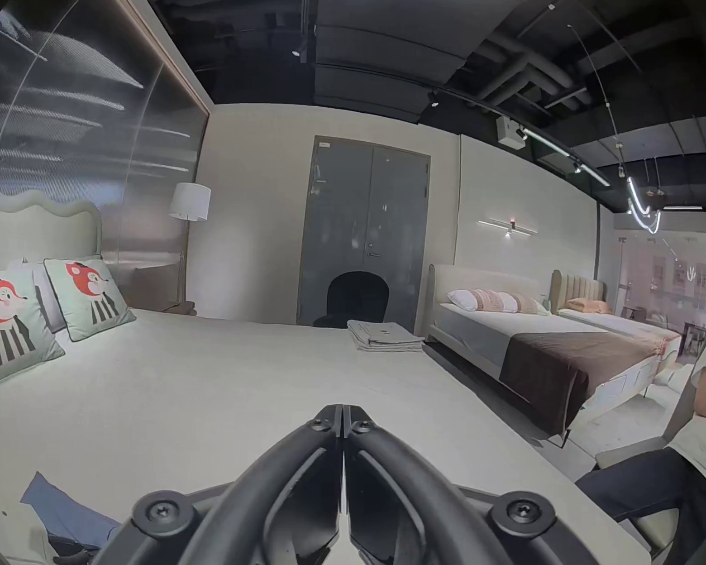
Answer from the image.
**Tell me the distance from the camera to the spot at pixel (505, 350). In centimeters, please. Leave out the unit.**
161

**Depth to the spot at pixel (509, 372), please. In centimeters, please. Leave out the unit.**
151

**how far away is the spot at pixel (552, 151) from the spot at pixel (509, 372)
In centimeters, please. Leave out the unit.**
360

**Please report the distance between the lens and the spot at pixel (258, 146). In centimeters, please. Leave out the unit.**
263

**What's the distance to the spot at pixel (312, 233) from the camera position (centimeters)? Leave out the unit.**
283

